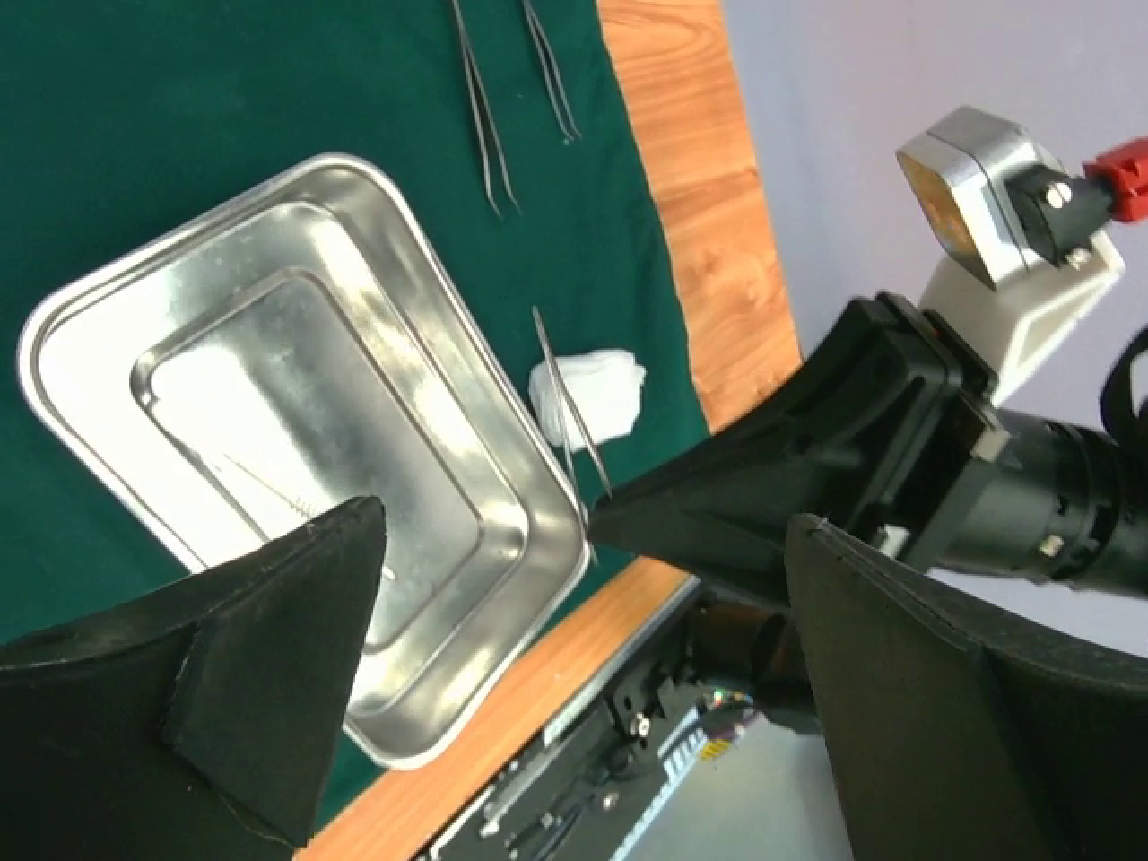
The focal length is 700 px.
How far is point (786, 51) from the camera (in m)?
0.583
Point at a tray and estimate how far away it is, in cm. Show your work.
Pixel: (280, 363)
Endpoints: (157, 241), (537, 630)
Size in the image = √((537 - 157)² + (630 - 241)²) = 544 px
True size ≈ 23.9 cm
Distance from the camera = focal length × true size / size in the image = 700 × 23.9 / 544 = 30.8 cm
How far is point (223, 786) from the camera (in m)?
0.085
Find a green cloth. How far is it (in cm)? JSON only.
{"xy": [149, 108], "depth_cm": 27.1}
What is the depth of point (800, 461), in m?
0.218
